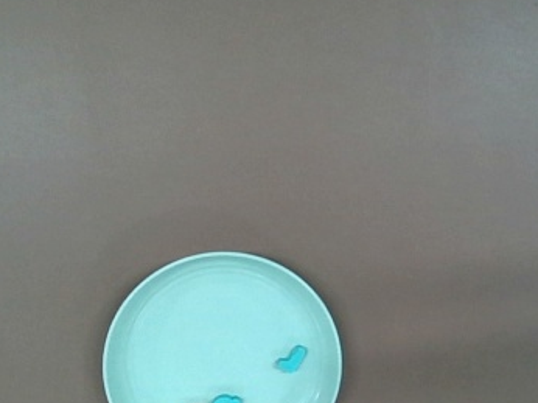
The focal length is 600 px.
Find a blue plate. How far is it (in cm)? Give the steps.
Position in the image: (226, 333)
Edge pixels: (103, 365), (341, 365)
Apparent size = 341 - 103 = 238 px
True size ≈ 20.0 cm
Depth = focal length * true size / apparent size = 600 * 20.0 / 238 = 50.4 cm
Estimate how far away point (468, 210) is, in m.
0.526
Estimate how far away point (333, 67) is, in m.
0.494
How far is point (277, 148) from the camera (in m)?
0.501
